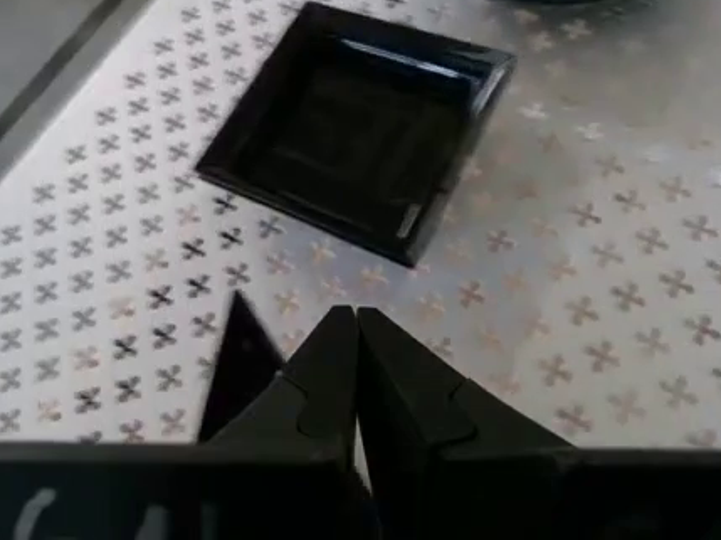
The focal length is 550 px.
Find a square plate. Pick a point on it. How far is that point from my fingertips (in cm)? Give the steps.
Where the fingertips would meet: at (363, 338), depth ≈ 11.0 cm
Square plate: at (345, 142), depth ≈ 12.6 cm
Forward = object depth - fingertip depth = 12.6 - 11.0 = 1.6 cm
Right of the fingertips ≈ -0.3 cm
Down from the fingertips ≈ -4.2 cm
Distance = √(forward² + right² + down²) = √(1.6² + (-0.3)² + (-4.2)²) = 4.5 cm
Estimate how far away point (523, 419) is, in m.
0.07
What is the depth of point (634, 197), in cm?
12.2
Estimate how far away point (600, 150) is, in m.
0.13
